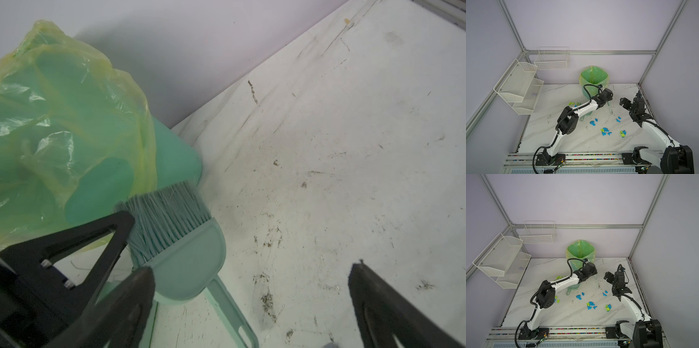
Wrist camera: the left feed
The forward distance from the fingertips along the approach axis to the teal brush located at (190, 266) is 2.9 in.
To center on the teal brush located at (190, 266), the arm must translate left.
